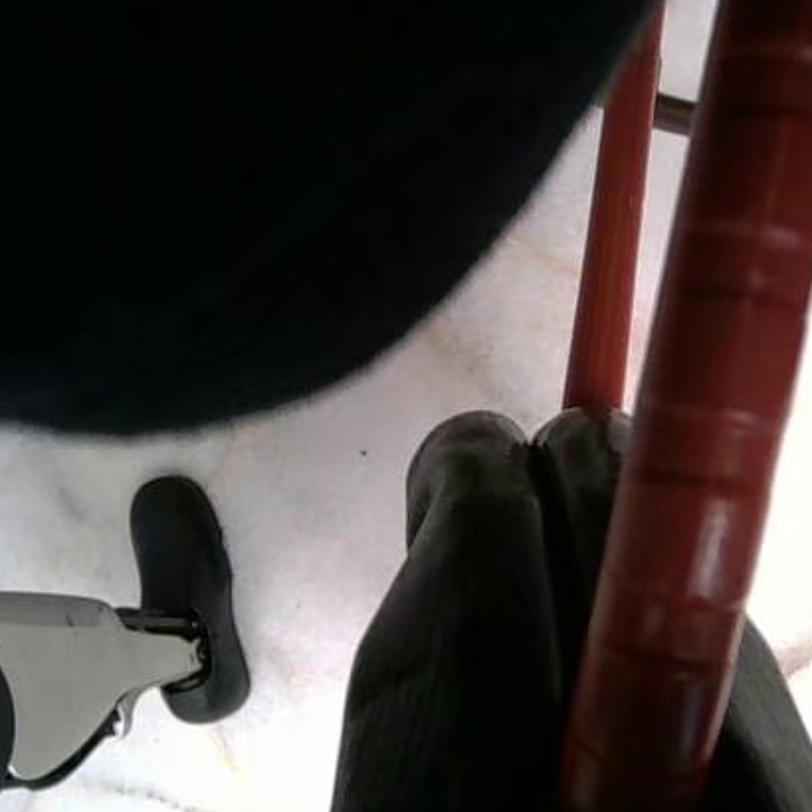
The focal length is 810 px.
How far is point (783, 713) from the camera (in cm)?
6.4
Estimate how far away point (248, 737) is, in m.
0.615
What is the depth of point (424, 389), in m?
0.596
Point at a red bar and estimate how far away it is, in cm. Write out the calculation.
Location: (735, 341)
Edge pixels: (636, 396), (785, 427)
Apparent size = sqrt((785 - 636)^2 + (427 - 396)^2) = 152 px
Actual size ≈ 1.1 cm
Depth = focal length * actual size / apparent size = 810 * 1.1 / 152 = 5.9 cm
